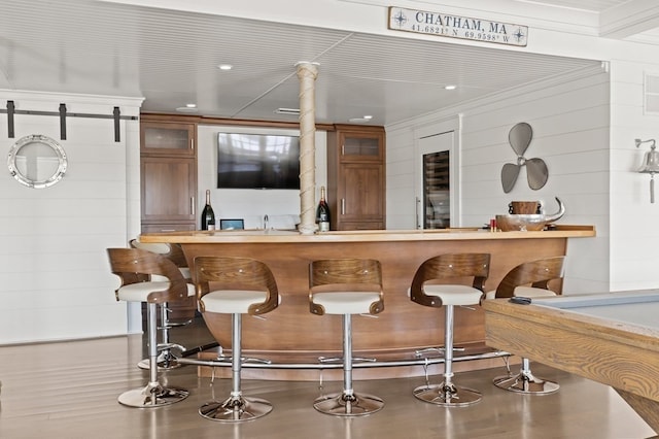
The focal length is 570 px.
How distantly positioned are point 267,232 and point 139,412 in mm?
1610

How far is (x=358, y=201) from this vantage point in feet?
25.0

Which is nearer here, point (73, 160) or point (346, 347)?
point (346, 347)

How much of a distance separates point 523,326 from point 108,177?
492cm

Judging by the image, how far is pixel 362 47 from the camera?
407 centimetres

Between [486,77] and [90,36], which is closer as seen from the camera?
[90,36]

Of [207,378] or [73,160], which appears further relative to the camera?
[73,160]

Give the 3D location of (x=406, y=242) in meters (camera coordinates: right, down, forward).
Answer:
(0.56, 0.17, 4.15)

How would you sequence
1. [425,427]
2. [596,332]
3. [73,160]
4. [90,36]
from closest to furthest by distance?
[596,332] < [425,427] < [90,36] < [73,160]

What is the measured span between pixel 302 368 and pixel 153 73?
108 inches

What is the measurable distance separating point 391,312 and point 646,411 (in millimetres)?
2429

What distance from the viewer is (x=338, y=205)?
7.51m

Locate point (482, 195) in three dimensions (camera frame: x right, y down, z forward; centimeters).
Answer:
(158, -25, 588)

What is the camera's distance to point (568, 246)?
4.82m

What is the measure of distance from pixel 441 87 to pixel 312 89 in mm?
1558

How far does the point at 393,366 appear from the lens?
4059mm

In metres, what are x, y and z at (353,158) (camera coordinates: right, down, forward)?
(0.32, -0.82, 7.61)

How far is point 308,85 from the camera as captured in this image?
14.4ft

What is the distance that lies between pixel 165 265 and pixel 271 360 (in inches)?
41.6

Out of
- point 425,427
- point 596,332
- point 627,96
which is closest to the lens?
point 596,332

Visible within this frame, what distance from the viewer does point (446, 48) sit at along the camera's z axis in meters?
4.11

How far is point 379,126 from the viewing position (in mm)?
7734

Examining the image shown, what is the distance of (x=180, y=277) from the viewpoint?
3.75 meters
